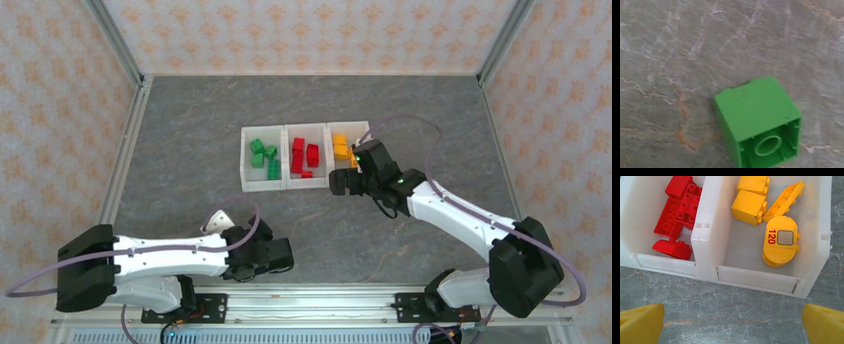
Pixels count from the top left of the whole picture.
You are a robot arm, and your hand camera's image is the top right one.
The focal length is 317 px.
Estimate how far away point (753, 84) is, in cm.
16.2
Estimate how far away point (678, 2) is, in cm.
16.5
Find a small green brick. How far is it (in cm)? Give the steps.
Position in the image: (760, 125)
Opposite edges: (745, 83), (777, 164)
Size in pixels = sqrt((777 - 745)^2 + (164 - 83)^2) = 87 px
Physical size: about 4.2 cm
Depth = focal length * physical size / size in pixels = 317 * 4.2 / 87 = 15.3 cm
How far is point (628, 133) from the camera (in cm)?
14.7
